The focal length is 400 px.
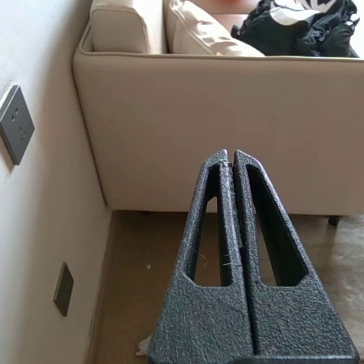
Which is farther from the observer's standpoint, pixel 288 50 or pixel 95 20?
pixel 288 50

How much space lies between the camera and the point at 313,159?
3.343 ft

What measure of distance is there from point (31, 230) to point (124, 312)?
23.46 inches

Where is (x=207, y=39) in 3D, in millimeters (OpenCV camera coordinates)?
(62, -352, 989)

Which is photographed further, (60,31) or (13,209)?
(60,31)

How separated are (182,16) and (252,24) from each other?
275mm

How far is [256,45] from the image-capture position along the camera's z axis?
3.966 feet

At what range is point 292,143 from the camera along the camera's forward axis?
3.212ft

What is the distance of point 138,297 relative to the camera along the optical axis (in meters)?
1.190

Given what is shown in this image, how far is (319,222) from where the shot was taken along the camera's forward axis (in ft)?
4.438

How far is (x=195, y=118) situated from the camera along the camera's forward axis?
0.927 metres

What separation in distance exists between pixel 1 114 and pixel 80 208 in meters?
0.434

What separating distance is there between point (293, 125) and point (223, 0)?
33.59 inches

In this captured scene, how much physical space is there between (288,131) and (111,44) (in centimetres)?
44.7

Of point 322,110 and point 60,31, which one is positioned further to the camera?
point 322,110

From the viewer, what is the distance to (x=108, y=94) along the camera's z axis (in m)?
0.884

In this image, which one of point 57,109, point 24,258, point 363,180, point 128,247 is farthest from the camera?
point 128,247

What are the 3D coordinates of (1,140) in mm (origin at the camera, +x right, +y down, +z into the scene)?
(-243, -55, 546)

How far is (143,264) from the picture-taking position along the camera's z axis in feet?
4.142

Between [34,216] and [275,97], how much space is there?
0.551 m

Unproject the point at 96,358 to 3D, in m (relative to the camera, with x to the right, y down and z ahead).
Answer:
(-0.231, 0.474, 1.075)

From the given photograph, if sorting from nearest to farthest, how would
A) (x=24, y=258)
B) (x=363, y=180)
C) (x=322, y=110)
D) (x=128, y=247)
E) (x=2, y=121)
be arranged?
(x=2, y=121) < (x=24, y=258) < (x=322, y=110) < (x=363, y=180) < (x=128, y=247)

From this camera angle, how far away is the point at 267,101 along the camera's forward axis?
2.900 ft
